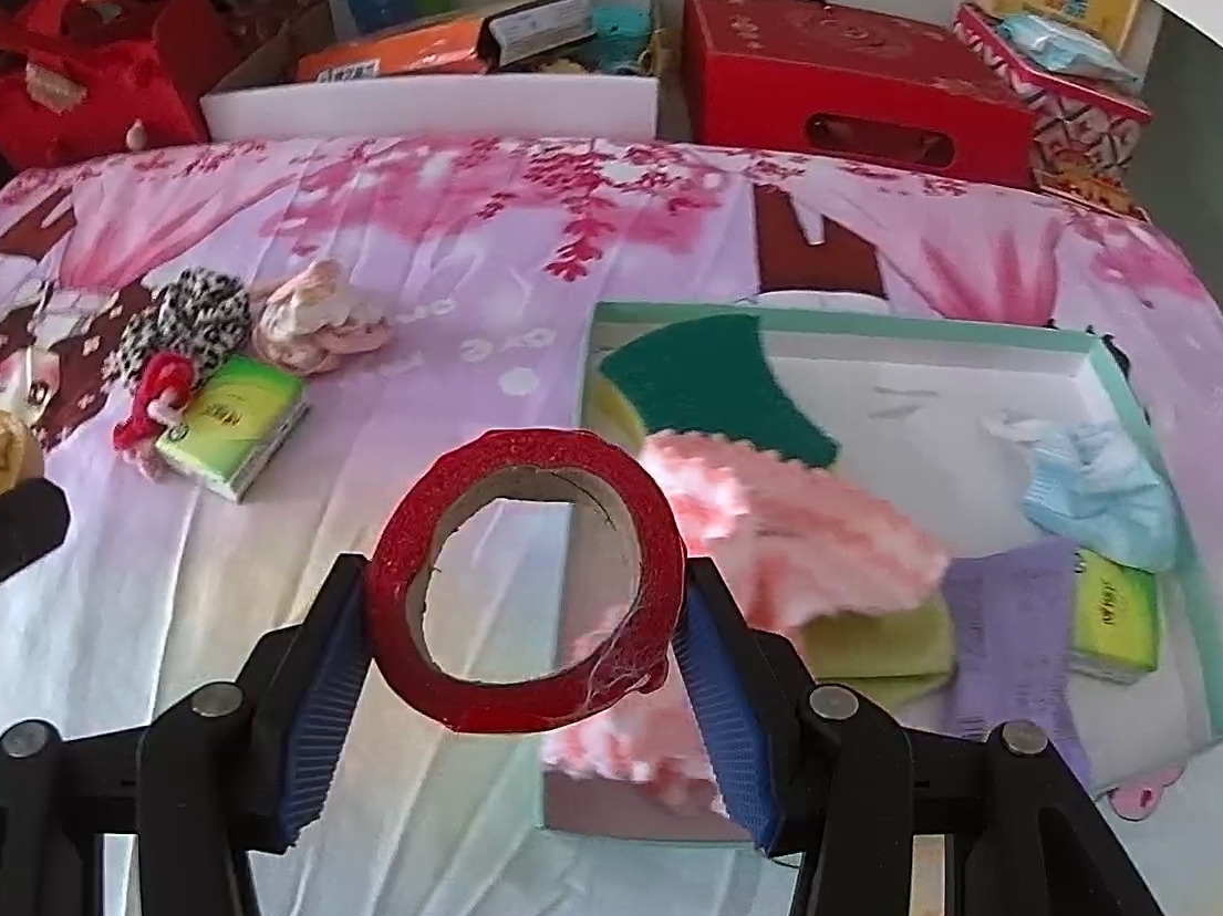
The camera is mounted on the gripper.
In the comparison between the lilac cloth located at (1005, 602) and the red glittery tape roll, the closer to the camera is the red glittery tape roll.
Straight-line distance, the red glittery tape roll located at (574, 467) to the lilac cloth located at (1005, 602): 20cm.
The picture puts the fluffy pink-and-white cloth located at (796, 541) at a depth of 19cm.
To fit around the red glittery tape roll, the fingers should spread 5cm.
